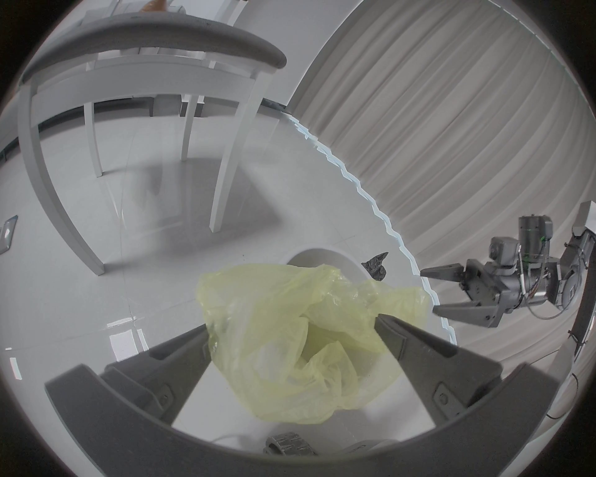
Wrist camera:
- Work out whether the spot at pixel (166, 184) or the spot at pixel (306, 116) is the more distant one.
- Farther: the spot at pixel (306, 116)
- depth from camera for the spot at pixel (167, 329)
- Its depth is about 25.4 centimeters.
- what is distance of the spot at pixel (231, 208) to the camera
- Its depth is about 52.3 centimeters.
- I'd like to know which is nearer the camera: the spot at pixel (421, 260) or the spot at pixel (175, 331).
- That's the spot at pixel (175, 331).
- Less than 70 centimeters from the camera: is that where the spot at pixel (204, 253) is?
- yes
